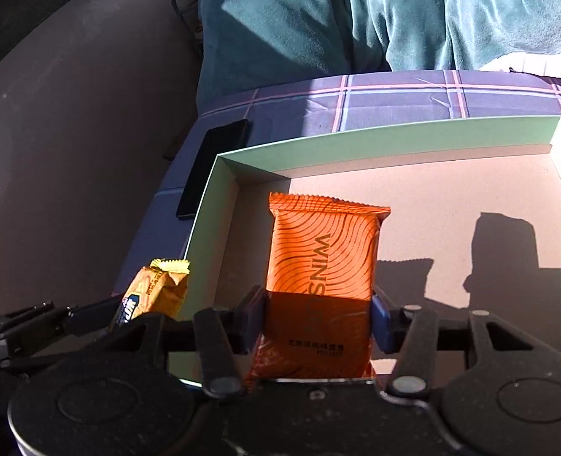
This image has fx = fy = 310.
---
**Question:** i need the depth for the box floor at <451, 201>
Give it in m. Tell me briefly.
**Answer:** Maybe 0.270 m.

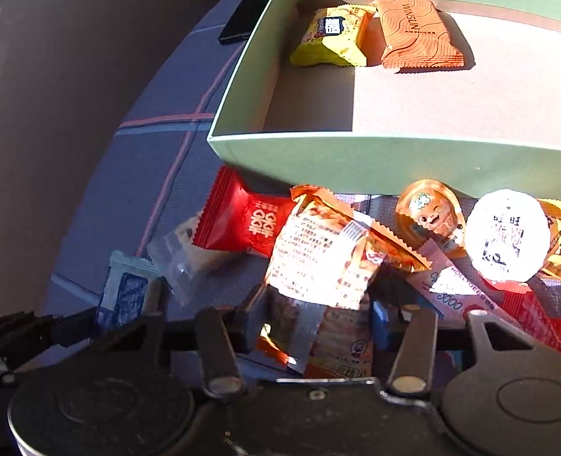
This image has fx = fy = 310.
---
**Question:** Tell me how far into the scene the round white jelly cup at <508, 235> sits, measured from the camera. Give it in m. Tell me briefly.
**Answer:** Looks like 0.130 m.

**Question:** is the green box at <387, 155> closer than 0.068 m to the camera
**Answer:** no

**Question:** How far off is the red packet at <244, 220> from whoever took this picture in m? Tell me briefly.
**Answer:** Roughly 0.173 m.

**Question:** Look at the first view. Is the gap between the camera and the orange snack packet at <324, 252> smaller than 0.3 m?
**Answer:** yes

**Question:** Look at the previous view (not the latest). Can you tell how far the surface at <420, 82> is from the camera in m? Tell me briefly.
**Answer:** It's roughly 0.365 m from the lens.

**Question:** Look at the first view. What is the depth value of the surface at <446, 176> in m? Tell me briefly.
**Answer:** Maybe 0.284 m.

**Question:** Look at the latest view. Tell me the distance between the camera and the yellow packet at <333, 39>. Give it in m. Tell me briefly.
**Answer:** The yellow packet at <333, 39> sits about 0.224 m away.

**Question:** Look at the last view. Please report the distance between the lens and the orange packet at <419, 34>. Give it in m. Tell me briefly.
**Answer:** Roughly 0.200 m from the viewpoint.

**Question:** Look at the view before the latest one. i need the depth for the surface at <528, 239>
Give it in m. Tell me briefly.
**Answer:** Somewhere near 0.220 m.

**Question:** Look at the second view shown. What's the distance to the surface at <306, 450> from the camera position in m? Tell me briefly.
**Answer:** I'd estimate 0.041 m.

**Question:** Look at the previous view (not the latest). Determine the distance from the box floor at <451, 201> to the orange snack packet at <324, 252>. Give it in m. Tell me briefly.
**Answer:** About 0.204 m, straight-line.

